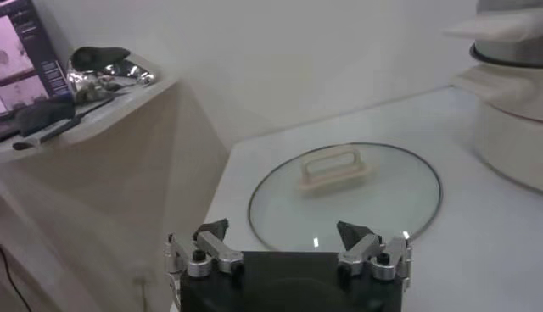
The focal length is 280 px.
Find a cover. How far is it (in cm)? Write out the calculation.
Position in the image: (348, 195)
Edge pixels: (247, 215), (438, 178)
Apparent size = sqrt((438 - 247)^2 + (215 - 178)^2) = 195 px
True size: about 28.7 cm
Depth = focal length * true size / apparent size = 280 * 28.7 / 195 = 41.2 cm
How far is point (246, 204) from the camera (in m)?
0.475
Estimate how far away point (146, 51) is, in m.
0.654
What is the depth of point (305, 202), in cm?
43.3
